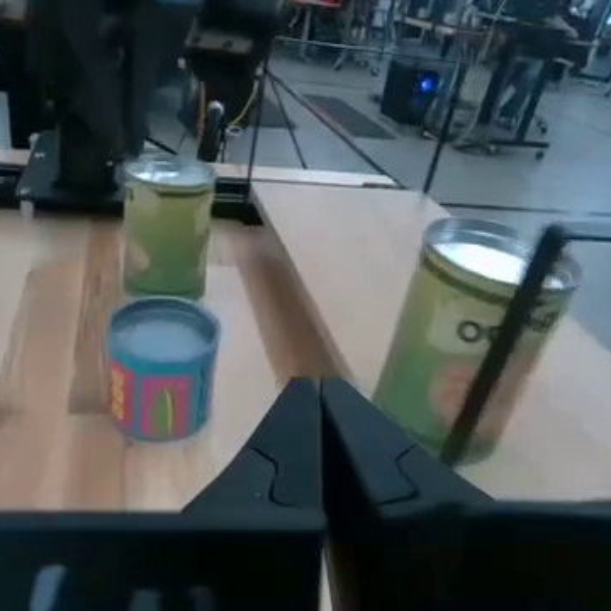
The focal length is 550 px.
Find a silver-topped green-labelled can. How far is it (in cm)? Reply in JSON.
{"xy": [170, 180], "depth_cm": 38.9}
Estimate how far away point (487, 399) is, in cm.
19.7
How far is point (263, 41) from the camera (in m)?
0.333
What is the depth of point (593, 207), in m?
3.400
